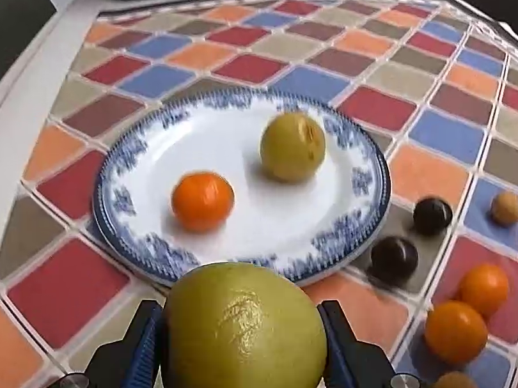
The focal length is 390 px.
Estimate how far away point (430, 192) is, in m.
0.279
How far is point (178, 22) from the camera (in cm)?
55.5
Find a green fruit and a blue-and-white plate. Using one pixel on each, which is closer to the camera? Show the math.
Green fruit: at (244, 362), depth ≈ 7.7 cm
Blue-and-white plate: at (305, 229), depth ≈ 25.7 cm
Depths: 7.7 < 25.7
Closer to the camera: green fruit
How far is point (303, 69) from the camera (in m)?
0.421
